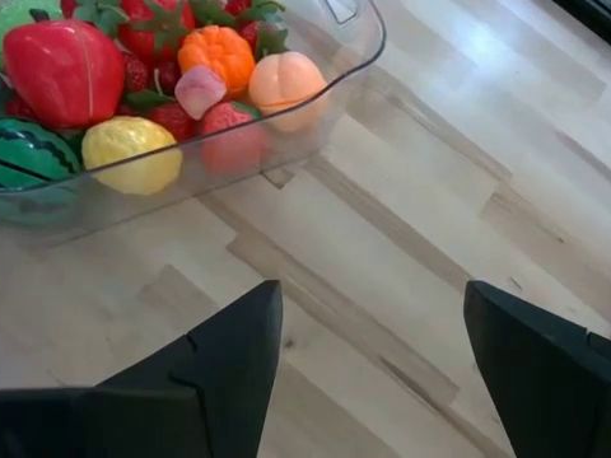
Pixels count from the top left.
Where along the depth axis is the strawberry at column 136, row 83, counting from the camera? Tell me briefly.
It's 27.1 centimeters away.
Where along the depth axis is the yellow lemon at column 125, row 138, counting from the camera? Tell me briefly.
It's 23.6 centimeters away.
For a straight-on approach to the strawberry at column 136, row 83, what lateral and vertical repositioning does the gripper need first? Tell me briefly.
About 14.9 centimeters to the left and 5.0 centimeters up.
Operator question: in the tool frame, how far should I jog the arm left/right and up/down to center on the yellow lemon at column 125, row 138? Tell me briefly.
Shift 13.8 centimeters to the left and 2.1 centimeters up.
